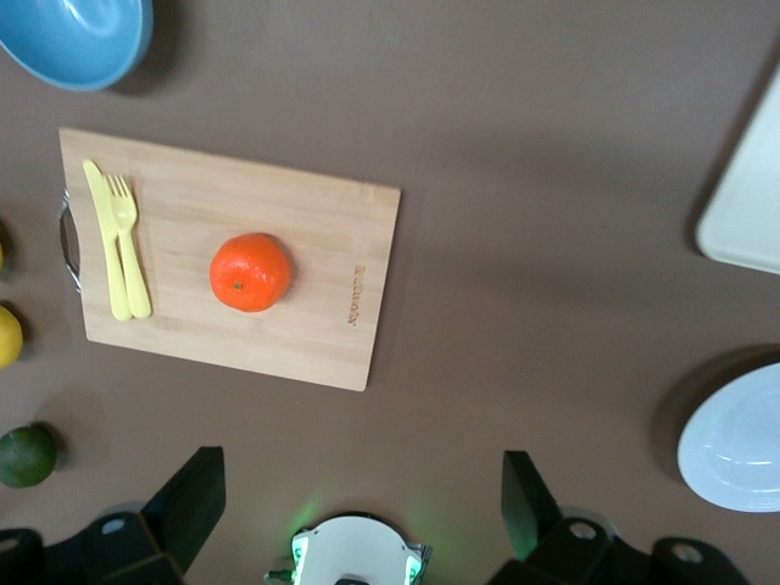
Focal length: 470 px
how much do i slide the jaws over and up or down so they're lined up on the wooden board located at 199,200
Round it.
18 centimetres left and 13 centimetres up.

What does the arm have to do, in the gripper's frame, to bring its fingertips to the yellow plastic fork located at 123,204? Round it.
26 centimetres left, 13 centimetres up and 31 centimetres forward.

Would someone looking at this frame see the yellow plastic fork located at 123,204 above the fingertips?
Yes.

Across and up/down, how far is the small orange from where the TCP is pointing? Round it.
12 centimetres left and 6 centimetres up.

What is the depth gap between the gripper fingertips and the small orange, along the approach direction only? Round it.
Approx. 28 centimetres.

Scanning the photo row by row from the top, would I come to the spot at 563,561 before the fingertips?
No.

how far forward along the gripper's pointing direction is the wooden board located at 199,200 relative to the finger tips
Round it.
Approx. 31 centimetres.

